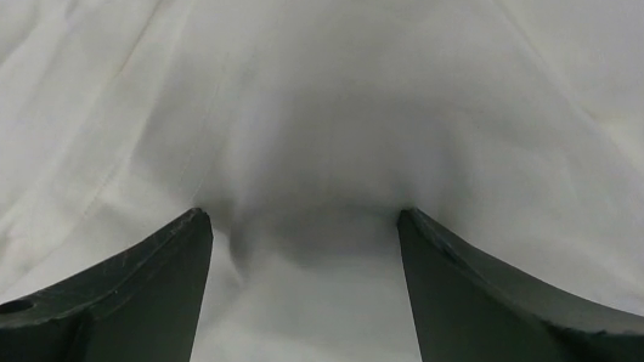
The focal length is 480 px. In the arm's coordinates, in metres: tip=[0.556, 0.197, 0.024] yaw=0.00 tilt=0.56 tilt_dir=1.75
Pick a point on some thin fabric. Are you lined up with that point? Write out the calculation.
Thin fabric: pixel (301, 49)
Spot straight below the gripper: (303, 212)
Offset right in the picture ≈ 0.000 m
Offset up in the picture ≈ 0.051 m
Picture right, in the arm's axes = (cos(yaw), sin(yaw)) = (cos(0.00), sin(0.00)) = (1.000, 0.000)
Picture up, in the arm's axes = (-sin(yaw), cos(yaw)) = (0.000, 1.000)
Move = offset right * picture right + offset up * picture up = 0.000 * (1.000, 0.000) + 0.051 * (0.000, 1.000) = (0.000, 0.051) m
Target = tip + move = (0.556, 0.197) + (0.000, 0.051) = (0.556, 0.248) m
Distance to move = sqrt(0.000^2 + 0.051^2) = 0.051 m
Lined up (within 0.02 m)? 0.051 >= 0.02, so no
